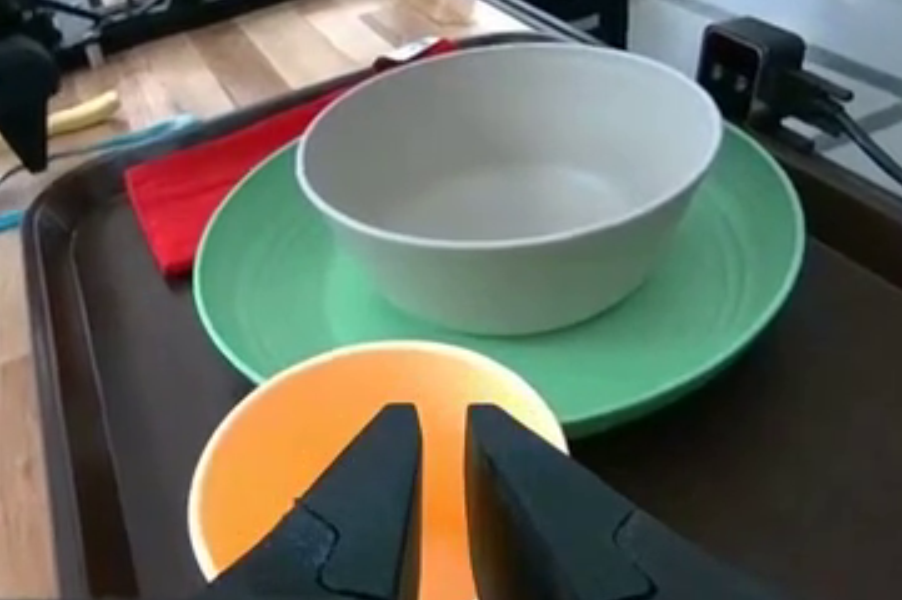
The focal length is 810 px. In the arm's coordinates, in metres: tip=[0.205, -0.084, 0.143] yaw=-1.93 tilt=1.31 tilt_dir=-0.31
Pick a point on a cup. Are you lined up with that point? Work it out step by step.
Cup: at (321, 413)
Where the gripper would land if lowered vertically: below the image
Gap right in the image ≈ -0.038 m
Gap up in the image ≈ 0.083 m
Image right, in the arm's axes = (cos(yaw), sin(yaw)) = (cos(-1.93), sin(-1.93)) = (-0.352, -0.936)
Image up, in the arm's axes = (-sin(yaw), cos(yaw)) = (0.936, -0.352)
Move = gap right × image right + gap up × image up = -0.038 × (-0.352, -0.936) + 0.083 × (0.936, -0.352) = (0.091, 0.006) m
Goal = tip + move = (0.205, -0.084) + (0.091, 0.006) = (0.296, -0.078) m
Length of the move = √(0.091² + 0.006²) = 0.091 m
Lined up (within 0.02 m)? 0.091 ≥ 0.02, so no
